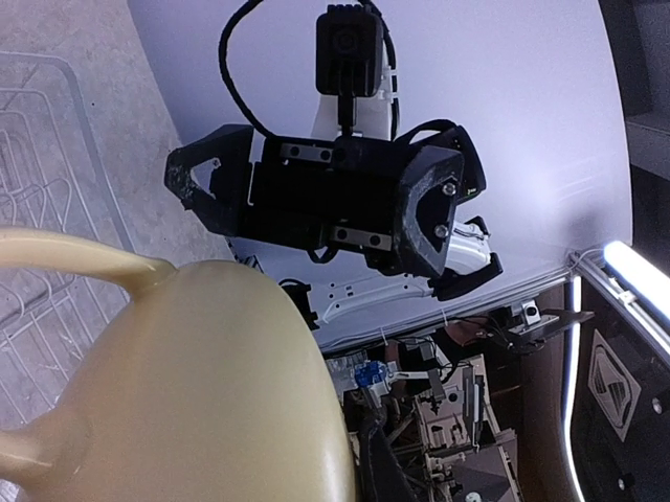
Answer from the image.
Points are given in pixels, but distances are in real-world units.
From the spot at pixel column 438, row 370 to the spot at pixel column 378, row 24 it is 87.4 cm.
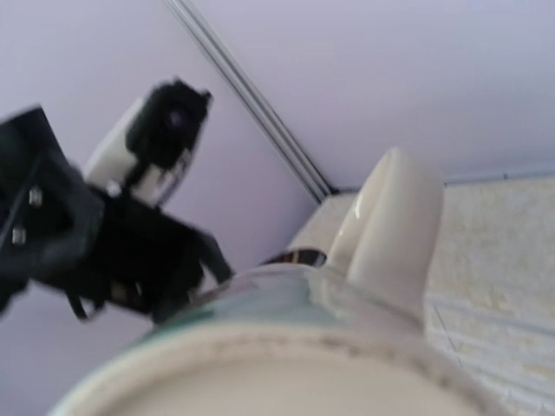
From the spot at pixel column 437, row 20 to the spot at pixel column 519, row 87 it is 13.6 cm.
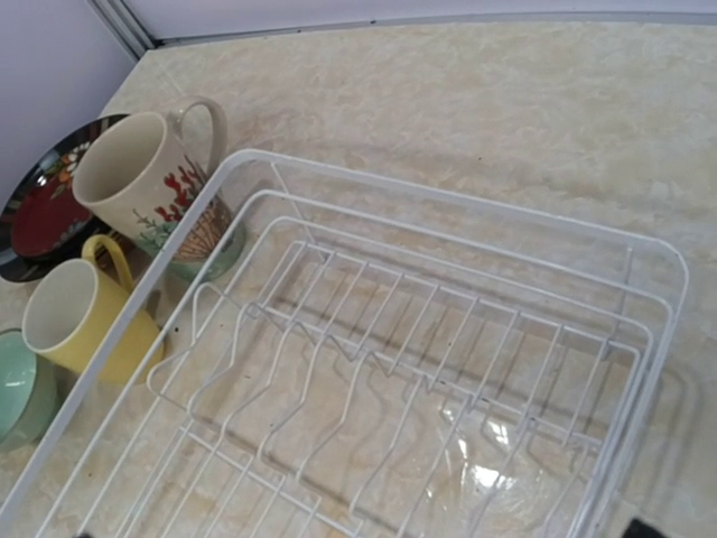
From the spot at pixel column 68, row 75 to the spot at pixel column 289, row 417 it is 63.7 cm.
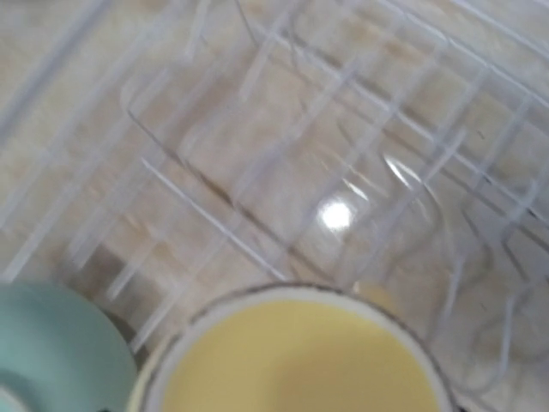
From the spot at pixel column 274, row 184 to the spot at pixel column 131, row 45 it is 15.9 cm.
